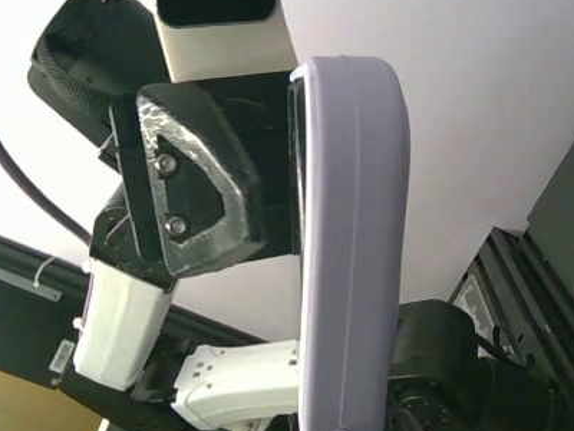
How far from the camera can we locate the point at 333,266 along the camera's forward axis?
0.07m

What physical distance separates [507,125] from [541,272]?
0.19 meters

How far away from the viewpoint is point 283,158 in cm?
21.7

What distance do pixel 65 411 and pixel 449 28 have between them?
369.4 cm

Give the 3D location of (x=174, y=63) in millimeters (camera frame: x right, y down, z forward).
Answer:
(-41, -55, 210)

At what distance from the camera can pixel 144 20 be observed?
0.27 m

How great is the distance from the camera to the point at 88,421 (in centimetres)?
359.9

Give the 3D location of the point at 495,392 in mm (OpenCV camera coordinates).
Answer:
(150, 127, 387)

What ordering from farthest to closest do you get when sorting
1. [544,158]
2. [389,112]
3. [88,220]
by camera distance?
[88,220]
[544,158]
[389,112]

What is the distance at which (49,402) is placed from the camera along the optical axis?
11.872ft

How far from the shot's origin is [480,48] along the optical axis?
62.0 cm

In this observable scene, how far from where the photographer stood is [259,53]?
8.28 inches

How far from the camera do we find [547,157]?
2.172 feet

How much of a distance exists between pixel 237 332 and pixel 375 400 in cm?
75.3

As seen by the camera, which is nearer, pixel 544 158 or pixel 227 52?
pixel 227 52

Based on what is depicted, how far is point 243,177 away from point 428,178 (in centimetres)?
57.6

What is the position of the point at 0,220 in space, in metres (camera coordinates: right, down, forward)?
(-0.382, 0.008, 0.774)

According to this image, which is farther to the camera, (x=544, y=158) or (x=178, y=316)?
(x=178, y=316)

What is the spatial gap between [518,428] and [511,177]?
37.0 centimetres

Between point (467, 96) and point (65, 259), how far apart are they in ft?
1.86

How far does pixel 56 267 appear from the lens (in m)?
0.77

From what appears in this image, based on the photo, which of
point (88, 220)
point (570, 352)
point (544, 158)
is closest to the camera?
point (570, 352)

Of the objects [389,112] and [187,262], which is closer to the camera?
[389,112]
